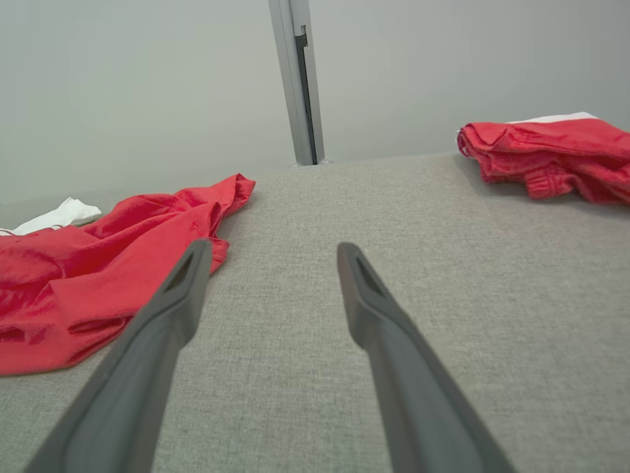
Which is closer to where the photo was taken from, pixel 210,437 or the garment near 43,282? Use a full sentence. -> Between the garment near 43,282 and pixel 210,437, the nearer to the camera turns out to be pixel 210,437.
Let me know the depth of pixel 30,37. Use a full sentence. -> Pixel 30,37 is at a depth of 59.5 cm.
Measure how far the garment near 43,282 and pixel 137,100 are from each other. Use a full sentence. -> Going straight from the garment near 43,282 to pixel 137,100 covers 57.8 cm.
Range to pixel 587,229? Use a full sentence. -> The distance from the camera to pixel 587,229 is 24.9 cm.
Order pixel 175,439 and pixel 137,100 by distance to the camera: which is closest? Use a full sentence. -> Between pixel 175,439 and pixel 137,100, the one more in the foreground is pixel 175,439.
